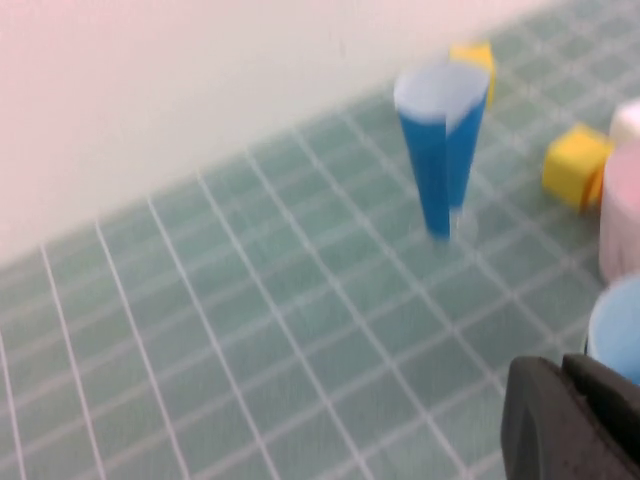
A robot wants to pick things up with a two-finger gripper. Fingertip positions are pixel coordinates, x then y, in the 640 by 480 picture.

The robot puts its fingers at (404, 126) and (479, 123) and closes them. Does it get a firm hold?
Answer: No

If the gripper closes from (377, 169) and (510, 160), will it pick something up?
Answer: No

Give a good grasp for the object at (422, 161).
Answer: [[380, 130], [505, 120]]

